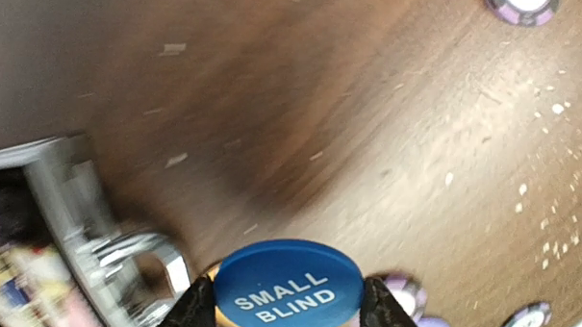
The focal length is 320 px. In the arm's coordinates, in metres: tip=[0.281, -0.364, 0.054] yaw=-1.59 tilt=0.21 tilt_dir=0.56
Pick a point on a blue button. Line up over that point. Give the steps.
Blue button: at (279, 289)
Going straight down, the gripper lands at: (287, 295)
Error right in the picture ≈ -0.002 m
Error up in the picture ≈ 0.008 m
Picture right, in the arm's axes = (cos(yaw), sin(yaw)) = (cos(-1.59), sin(-1.59)) = (-0.019, -1.000)
Picture up, in the arm's axes = (-sin(yaw), cos(yaw)) = (1.000, -0.019)
Move = error right * picture right + error up * picture up = -0.002 * (-0.019, -1.000) + 0.008 * (1.000, -0.019) = (0.008, 0.002) m
Goal = tip + move = (0.281, -0.364) + (0.008, 0.002) = (0.289, -0.362) m
Length of the move = sqrt(0.008^2 + 0.002^2) = 0.008 m
Already lined up (within 0.02 m)? 0.008 < 0.02, so yes
